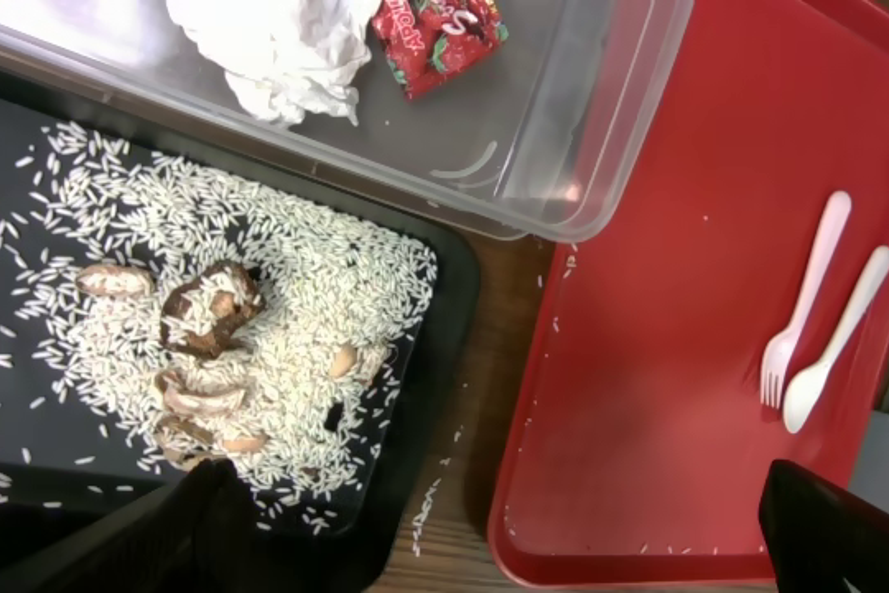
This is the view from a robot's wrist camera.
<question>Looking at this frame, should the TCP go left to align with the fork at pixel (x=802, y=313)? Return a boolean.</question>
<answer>false</answer>
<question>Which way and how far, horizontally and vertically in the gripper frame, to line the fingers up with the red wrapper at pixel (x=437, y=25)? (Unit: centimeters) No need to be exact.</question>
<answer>3 cm to the left and 8 cm up</answer>
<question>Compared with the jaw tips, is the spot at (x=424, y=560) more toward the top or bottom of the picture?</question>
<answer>bottom</answer>
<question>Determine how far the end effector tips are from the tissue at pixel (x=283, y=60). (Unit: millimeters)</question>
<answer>197 mm</answer>
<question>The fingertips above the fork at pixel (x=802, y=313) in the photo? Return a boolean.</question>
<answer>false</answer>
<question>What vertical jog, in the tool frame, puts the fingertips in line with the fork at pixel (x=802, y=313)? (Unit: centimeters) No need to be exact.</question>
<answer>10 cm down</answer>
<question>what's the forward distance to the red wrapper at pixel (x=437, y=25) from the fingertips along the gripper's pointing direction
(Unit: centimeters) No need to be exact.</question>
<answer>20 cm</answer>
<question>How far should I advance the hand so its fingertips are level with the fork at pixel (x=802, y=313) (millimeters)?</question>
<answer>259 mm</answer>
